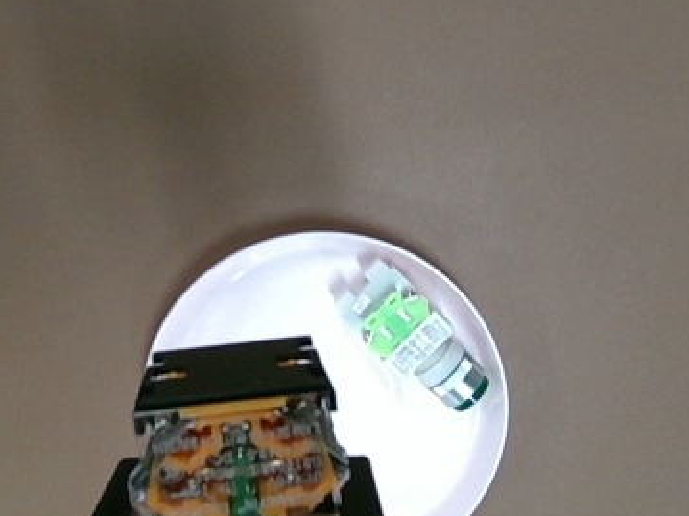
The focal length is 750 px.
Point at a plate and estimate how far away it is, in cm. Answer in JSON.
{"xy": [434, 457], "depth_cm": 38.9}
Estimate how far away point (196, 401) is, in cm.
14.1
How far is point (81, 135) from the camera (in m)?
0.379
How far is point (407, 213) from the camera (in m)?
0.377
